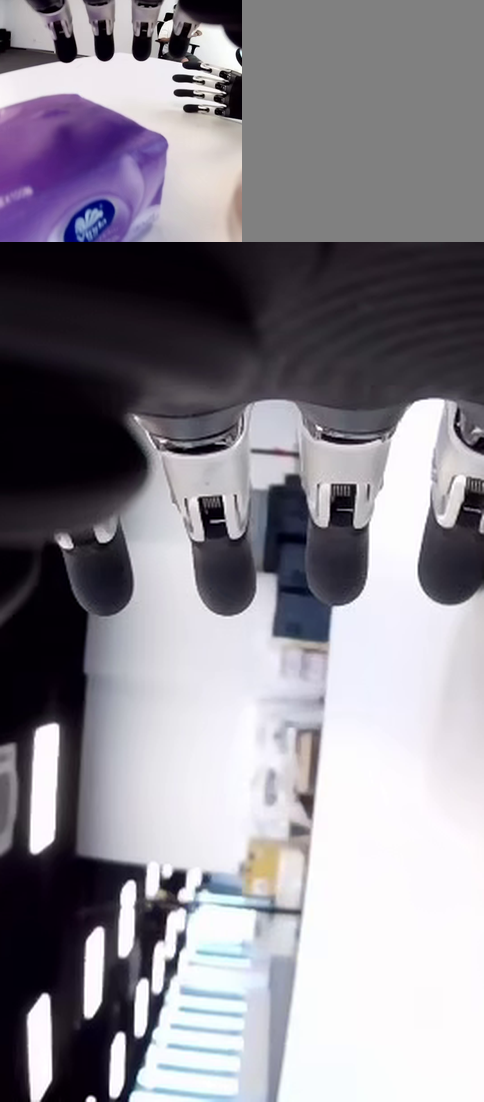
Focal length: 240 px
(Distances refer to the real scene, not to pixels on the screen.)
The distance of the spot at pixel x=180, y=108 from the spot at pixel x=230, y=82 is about 10.7 cm.
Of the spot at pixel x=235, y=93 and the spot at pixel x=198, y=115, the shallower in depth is the spot at pixel x=235, y=93.
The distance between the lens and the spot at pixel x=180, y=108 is 37.8 cm.
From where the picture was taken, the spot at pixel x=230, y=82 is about 28.8 cm away.
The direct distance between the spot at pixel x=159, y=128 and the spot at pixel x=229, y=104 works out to 10.2 cm.
